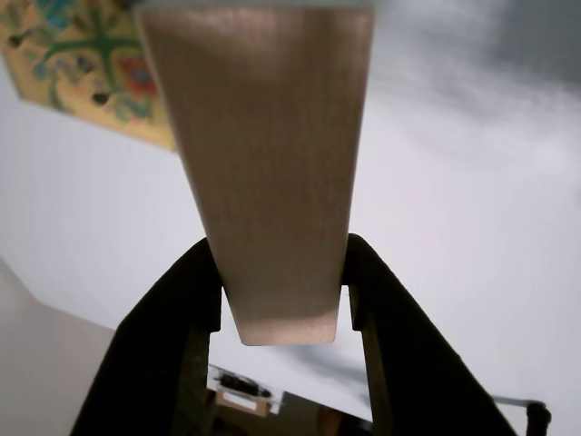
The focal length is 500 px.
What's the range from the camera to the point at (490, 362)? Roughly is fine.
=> 13 in
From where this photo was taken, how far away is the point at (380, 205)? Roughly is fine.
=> 11 in
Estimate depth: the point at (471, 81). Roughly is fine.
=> 8 in
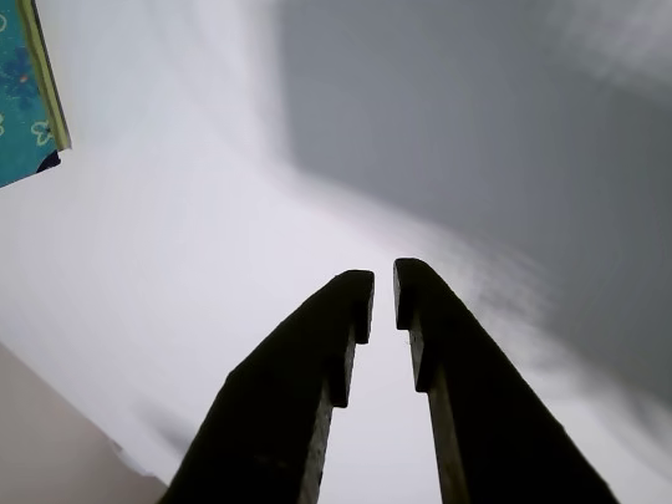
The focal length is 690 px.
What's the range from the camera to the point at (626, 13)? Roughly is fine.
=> 4 in
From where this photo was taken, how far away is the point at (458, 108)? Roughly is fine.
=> 5 in
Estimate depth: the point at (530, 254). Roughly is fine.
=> 6 in
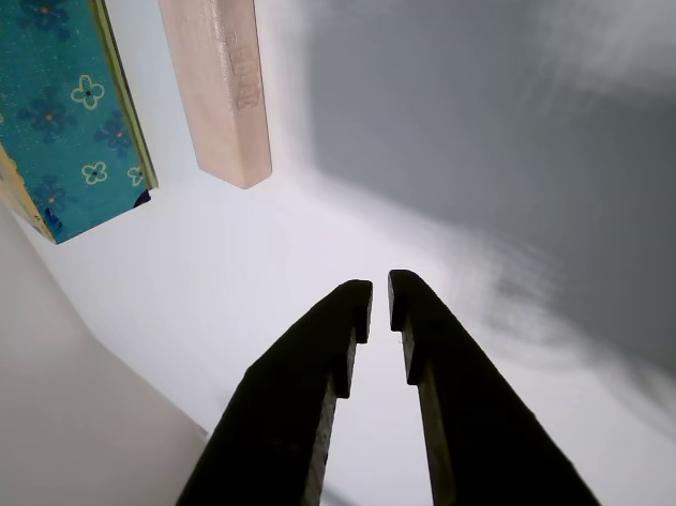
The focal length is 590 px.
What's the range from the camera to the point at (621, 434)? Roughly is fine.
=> 6 in
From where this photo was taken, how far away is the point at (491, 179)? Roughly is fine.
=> 6 in
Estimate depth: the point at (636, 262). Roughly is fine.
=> 5 in
